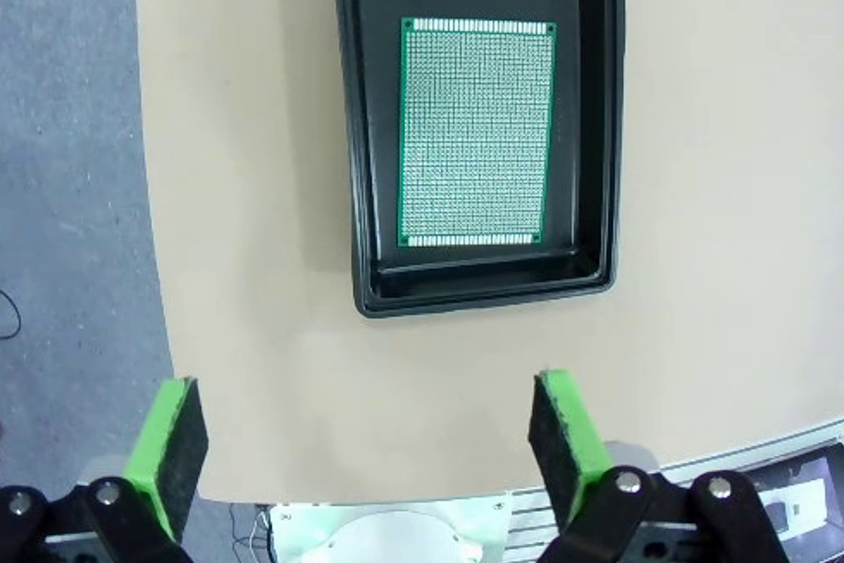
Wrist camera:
**Find the distance between the green board @ [476, 76] and the camera.**
Its depth is about 30.6 centimetres.

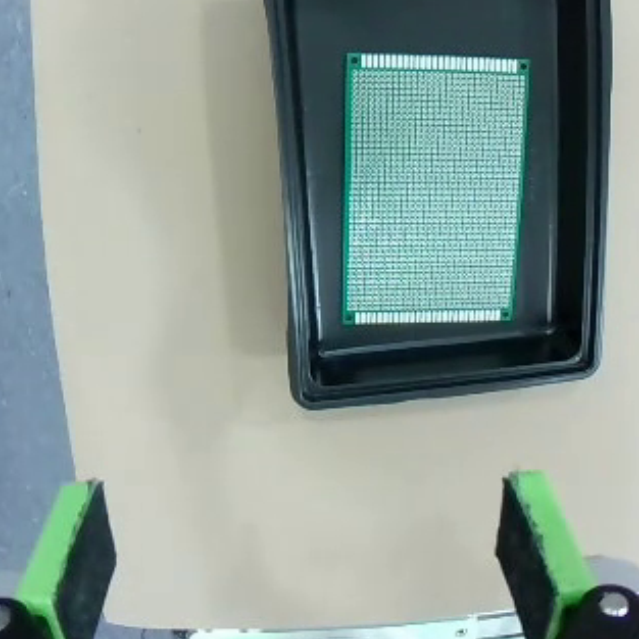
**Find the distance between the green board @ [433, 123] and the camera.**
Its depth is about 30.6 centimetres.

